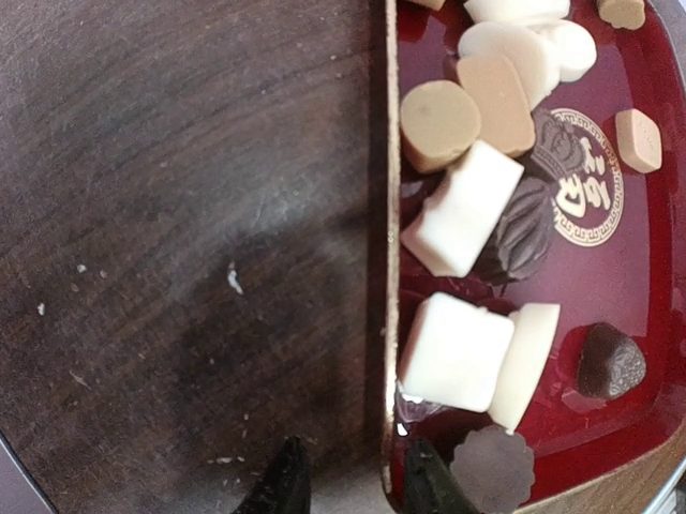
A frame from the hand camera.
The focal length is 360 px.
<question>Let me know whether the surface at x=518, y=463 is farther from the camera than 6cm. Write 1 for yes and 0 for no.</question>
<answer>1</answer>
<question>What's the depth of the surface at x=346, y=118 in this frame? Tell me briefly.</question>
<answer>Somewhere near 10.3cm.</answer>
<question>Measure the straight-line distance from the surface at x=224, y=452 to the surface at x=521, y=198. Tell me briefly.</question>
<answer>Close to 11.6cm.</answer>
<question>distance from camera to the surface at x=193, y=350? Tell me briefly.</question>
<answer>Close to 9.4cm.</answer>
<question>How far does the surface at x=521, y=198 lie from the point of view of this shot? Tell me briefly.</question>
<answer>About 9.5cm from the camera.</answer>
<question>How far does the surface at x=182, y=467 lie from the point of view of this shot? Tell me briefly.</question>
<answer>It's roughly 9.3cm from the lens.</answer>
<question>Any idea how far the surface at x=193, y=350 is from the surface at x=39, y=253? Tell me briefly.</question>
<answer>Best guess: 6.1cm.</answer>
